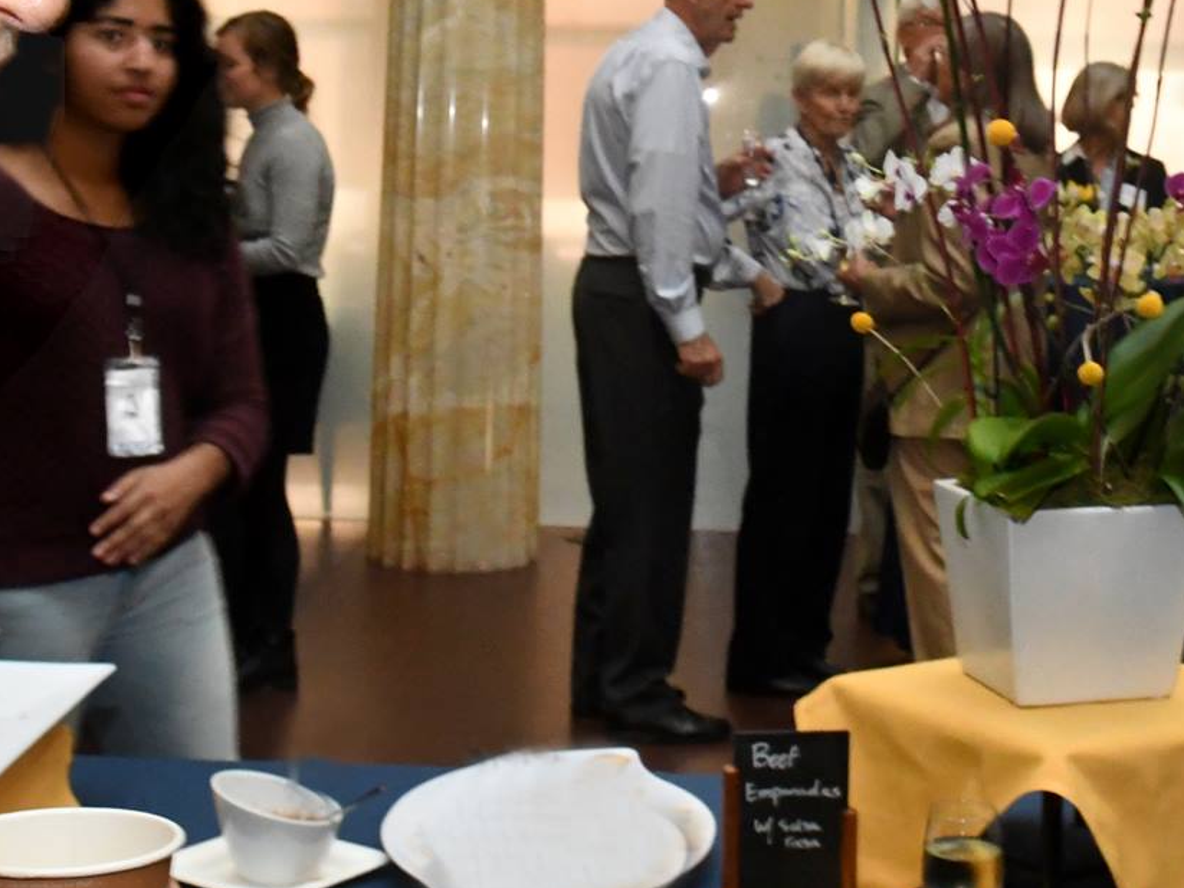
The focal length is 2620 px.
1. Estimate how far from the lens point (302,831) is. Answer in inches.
46.1 in.
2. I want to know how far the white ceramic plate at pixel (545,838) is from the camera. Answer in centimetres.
117.9 cm.
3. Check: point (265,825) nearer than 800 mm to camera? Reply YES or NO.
NO.
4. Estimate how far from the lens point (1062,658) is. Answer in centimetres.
134.9 cm.
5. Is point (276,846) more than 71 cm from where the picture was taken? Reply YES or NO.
YES.
